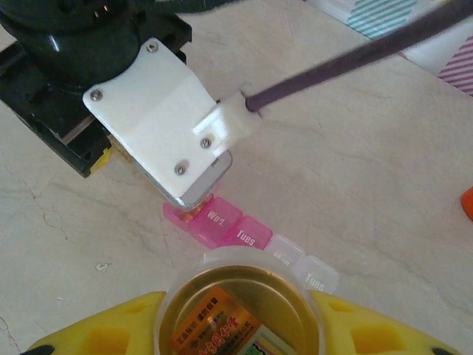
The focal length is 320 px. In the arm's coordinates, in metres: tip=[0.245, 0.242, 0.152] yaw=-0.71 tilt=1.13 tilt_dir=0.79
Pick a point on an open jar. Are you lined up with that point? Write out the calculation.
Open jar: pixel (239, 324)
Where the gripper would land, going straight down: (217, 312)
Error right in the image ≈ 0.001 m
Error up in the image ≈ -0.010 m
Image right, in the arm's axes = (cos(yaw), sin(yaw)) = (cos(-0.71), sin(-0.71)) = (0.758, -0.652)
Image up, in the arm's axes = (-sin(yaw), cos(yaw)) = (0.652, 0.758)
Move = error right × image right + error up × image up = 0.001 × (0.758, -0.652) + (-0.010) × (0.652, 0.758) = (-0.006, -0.008) m
New position = tip + move = (0.245, 0.242) + (-0.006, -0.008) = (0.239, 0.234) m
Distance to move = √((-0.006)² + (-0.008)²) = 0.010 m
Lined up (within 0.02 m)? 0.010 < 0.02, so yes
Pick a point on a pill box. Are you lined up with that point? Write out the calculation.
Pill box: pixel (228, 225)
Where the gripper would land, going straight down: (217, 312)
Error right in the image ≈ 0.028 m
Error up in the image ≈ 0.104 m
Image right, in the arm's axes = (cos(yaw), sin(yaw)) = (cos(-0.71), sin(-0.71)) = (0.758, -0.652)
Image up, in the arm's axes = (-sin(yaw), cos(yaw)) = (0.652, 0.758)
Move = error right × image right + error up × image up = 0.028 × (0.758, -0.652) + 0.104 × (0.652, 0.758) = (0.089, 0.061) m
New position = tip + move = (0.245, 0.242) + (0.089, 0.061) = (0.334, 0.303) m
Distance to move = √(0.089² + 0.061²) = 0.108 m
Lined up (within 0.02 m)? 0.108 ≥ 0.02, so no
